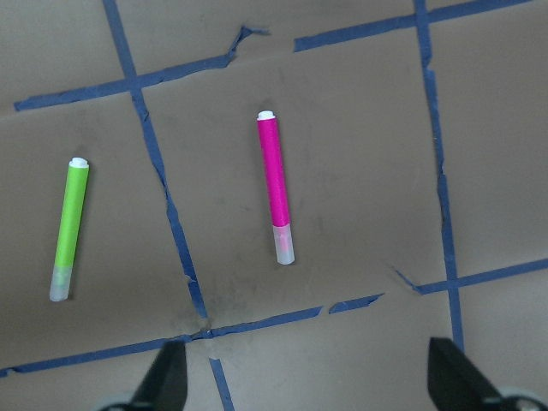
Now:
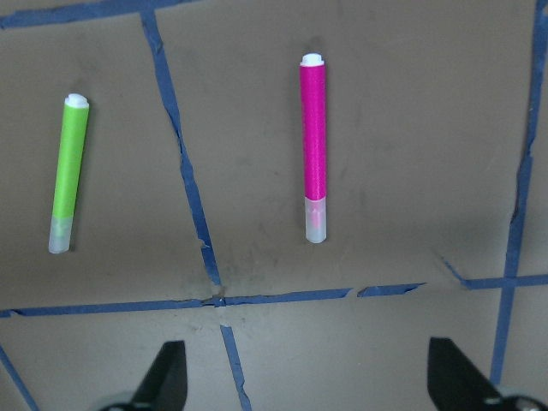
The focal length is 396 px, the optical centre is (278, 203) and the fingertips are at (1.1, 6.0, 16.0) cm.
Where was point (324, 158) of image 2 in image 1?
[285, 191]
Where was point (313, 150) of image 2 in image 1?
[275, 184]
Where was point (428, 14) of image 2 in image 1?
[347, 76]
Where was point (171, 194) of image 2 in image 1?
[160, 236]
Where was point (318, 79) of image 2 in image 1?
[272, 129]
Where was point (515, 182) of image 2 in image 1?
[437, 197]
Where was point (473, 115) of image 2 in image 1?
[393, 147]
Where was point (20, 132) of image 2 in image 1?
[27, 194]
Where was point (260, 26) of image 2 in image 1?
[224, 94]
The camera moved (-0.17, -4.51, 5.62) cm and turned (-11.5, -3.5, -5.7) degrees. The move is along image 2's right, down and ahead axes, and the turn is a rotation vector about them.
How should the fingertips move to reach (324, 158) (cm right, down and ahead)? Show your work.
Match in image 1: (285, 191)
Lens distortion: small
Corrected for the turn = (285, 191) rotated by (11.5, 3.5, 5.7) degrees = (315, 112)
Disparity in y = 112 − 158 = -46 px
Pixels from centre = 112 − 203 = -91 px
Depth = (focal length × move down − pixels from centre × move ahead) ÷ disparity = (396 × (-4.51) − (-91) × 5.62) ÷ (-46) = (-1785.96 − (-511.42)) ÷ (-46) = -1274.54 ÷ (-46) = 27.7 cm
Right of the camera = (x − centre x) × depth ÷ focal length = (324 − 278) × 27.7 ÷ 396 = 3.2 cm
Down from the camera = (y − centre y) × depth ÷ focal length = (158 − 203) × 27.7 ÷ 396 = -3.1 cm
From the fingertips = (right, down, depth) − fingertips = (3.2, -3.1, 27.7) − (1.1, 6.0, 16.0) = (2.1, -9.1, 11.7) cm
If I closed now, would that point be between the fingertips? no
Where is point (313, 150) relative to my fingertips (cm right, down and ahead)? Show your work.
Match in image 1: (275, 184)
Lens distortion: small
Corrected for the turn = (275, 184) rotated by (11.5, 3.5, 5.7) degrees = (306, 103)
Disparity in y = 103 − 150 = -47 px
Pixels from centre = 103 − 203 = -100 px
Depth = (focal length × move down − pixels from centre × move ahead) ÷ disparity = (396 × (-4.51) − (-100) × 5.62) ÷ (-47) = (-1785.96 − (-562)) ÷ (-47) = -1223.96 ÷ (-47) = 26.0 cm
Right of the camera = (x − centre x) × depth ÷ focal length = (313 − 278) × 26.0 ÷ 396 = 2.3 cm
Down from the camera = (y − centre y) × depth ÷ focal length = (150 − 203) × 26.0 ÷ 396 = -3.5 cm
From the fingertips = (right, down, depth) − fingertips = (2.3, -3.5, 26.0) − (1.1, 6.0, 16.0) = (1.2, -9.5, 10.0) cm
If I closed now, would that point be between the fingertips? no
